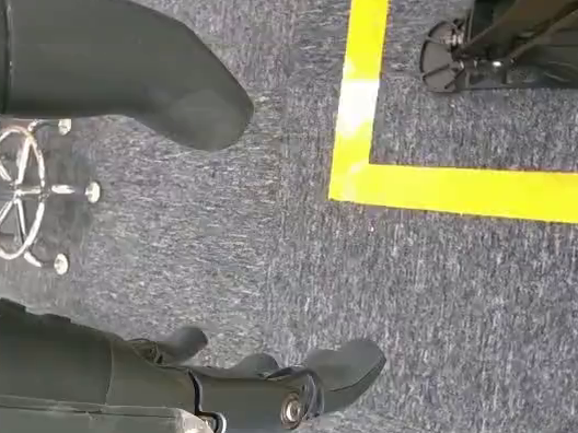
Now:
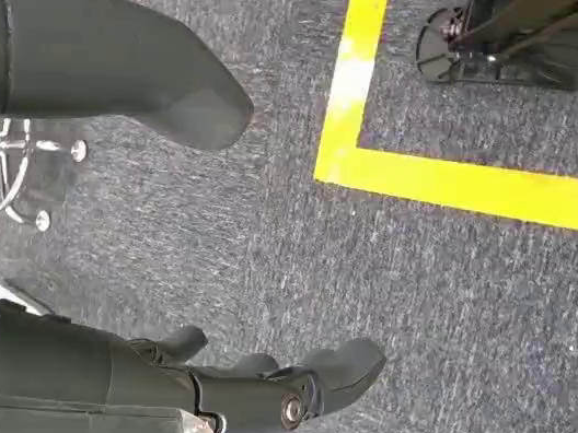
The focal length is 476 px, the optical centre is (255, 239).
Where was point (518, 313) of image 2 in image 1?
[553, 316]
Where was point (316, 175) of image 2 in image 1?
[331, 195]
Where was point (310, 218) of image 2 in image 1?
[328, 238]
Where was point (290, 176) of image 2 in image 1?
[305, 198]
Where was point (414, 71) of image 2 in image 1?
[419, 84]
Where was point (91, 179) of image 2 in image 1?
[106, 219]
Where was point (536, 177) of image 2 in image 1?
[555, 177]
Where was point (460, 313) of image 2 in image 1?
[492, 321]
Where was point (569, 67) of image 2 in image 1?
[576, 65]
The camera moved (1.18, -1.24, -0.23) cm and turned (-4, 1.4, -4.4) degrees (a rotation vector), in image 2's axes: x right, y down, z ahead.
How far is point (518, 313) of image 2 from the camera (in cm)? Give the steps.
Same point in image 1: (553, 316)
Lens distortion: small
With the camera's turn undone = (553, 316) rotated by (4, -1.4, 4.4) degrees = (529, 303)
Shift in x = 529 - 518 = 11 px
Pixels from centre = 529 - 255 = 274 px
Depth = (focal length × move right - pixels from centre × move ahead) / shift = (476 × 1.18 - 274 × (-0.23)) / 11 = (561.68 - (-63.02)) / 11 = 624.7 / 11 = 56.8 cm
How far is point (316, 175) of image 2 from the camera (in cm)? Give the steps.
Same point in image 1: (331, 195)
Lens distortion: small
With the camera's turn undone = (331, 195) rotated by (4, -1.4, 4.4) degrees = (324, 167)
Shift in x = 324 - 316 = 8 px, too small to triangulate
Depth by eye ≈ 70.7 cm
